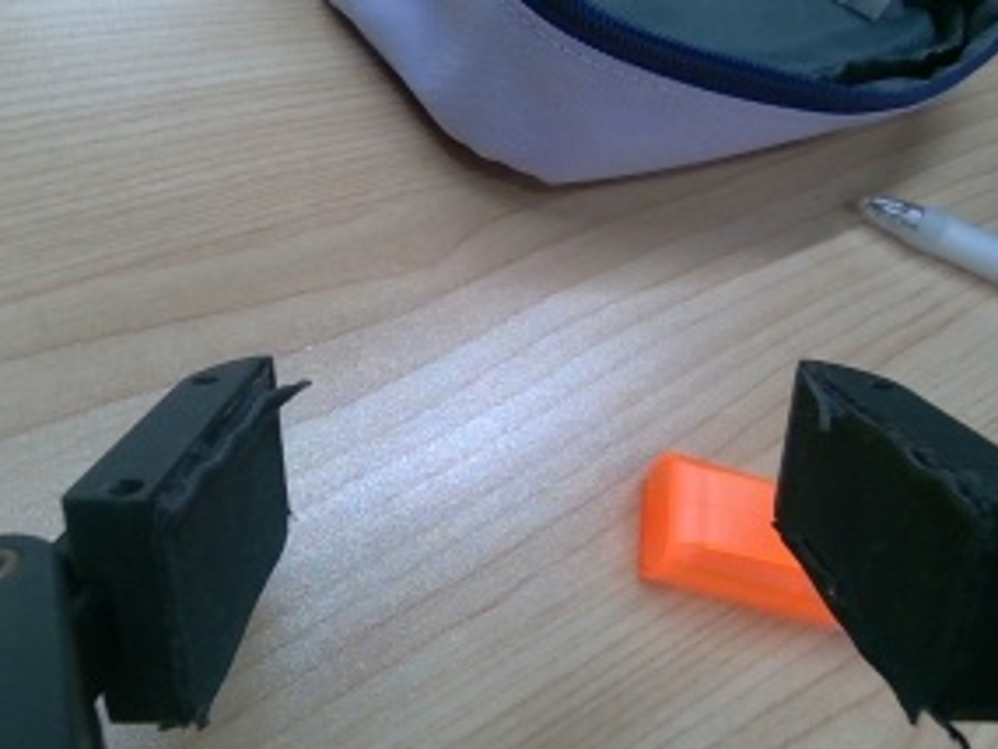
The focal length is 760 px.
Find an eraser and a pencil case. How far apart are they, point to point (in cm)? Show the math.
Eraser: at (716, 554), depth: about 13.1 cm
Pencil case: at (586, 89), depth: about 15.1 cm
Difference in the image plane: about 9.2 cm
Depth difference = 15.1 - 13.1 = 2.0 cm
Straight-line distance = sqrt(difference in the image plane^2 + depth difference^2) = sqrt(9.2^2 + 2.0^2) = 9.4 cm
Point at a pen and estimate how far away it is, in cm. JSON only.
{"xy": [926, 229], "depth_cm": 20.7}
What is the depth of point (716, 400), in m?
0.17
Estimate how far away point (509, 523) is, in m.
0.14
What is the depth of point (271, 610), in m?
0.12
